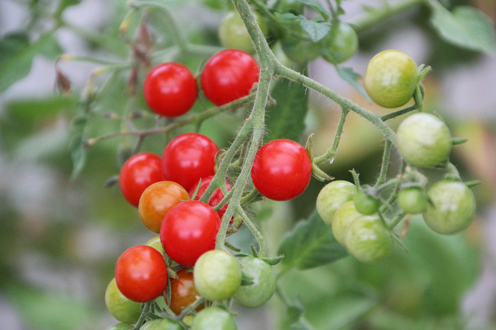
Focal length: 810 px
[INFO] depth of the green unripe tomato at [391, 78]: 0.31 m
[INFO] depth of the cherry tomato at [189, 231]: 0.30 m
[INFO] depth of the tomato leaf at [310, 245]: 0.42 m
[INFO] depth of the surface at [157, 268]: 0.31 m
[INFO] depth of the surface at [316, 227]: 0.41 m
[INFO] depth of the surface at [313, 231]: 0.42 m
